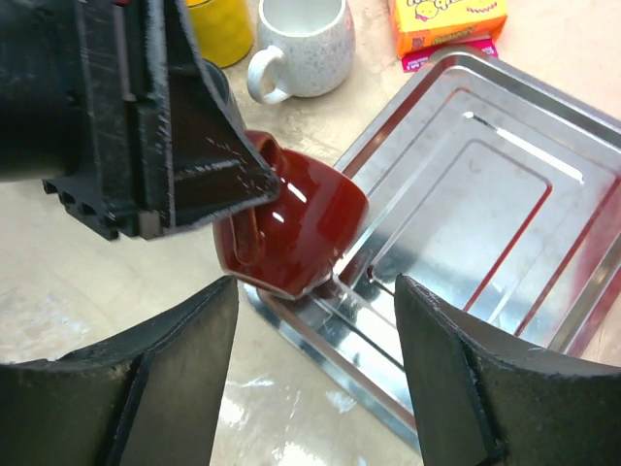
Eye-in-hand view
- Using the camera axes x right, y down, z forward, what are the x, y, z coordinates of the red mug in millimetres?
= (-21, 4, 232)
